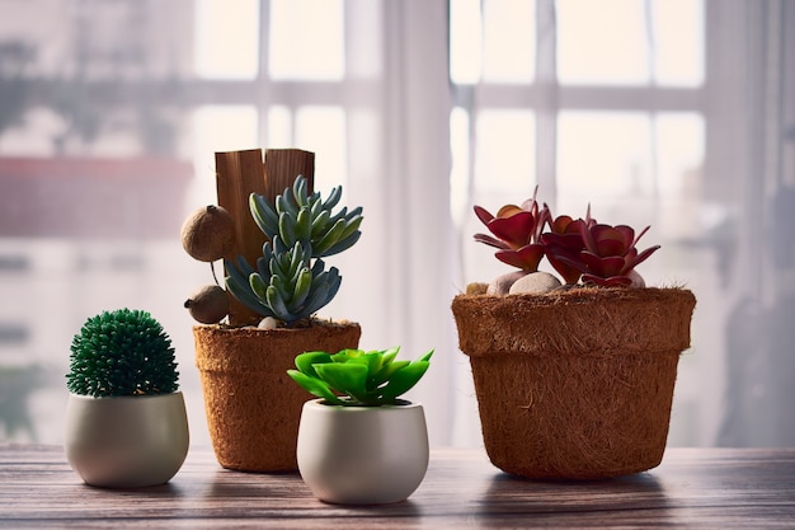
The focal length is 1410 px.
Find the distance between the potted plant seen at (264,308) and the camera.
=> Maybe 89.8 centimetres.
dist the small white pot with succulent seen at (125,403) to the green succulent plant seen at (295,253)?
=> Best guess: 13.7 centimetres.
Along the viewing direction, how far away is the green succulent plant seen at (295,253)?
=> It's roughly 87.3 centimetres from the lens.
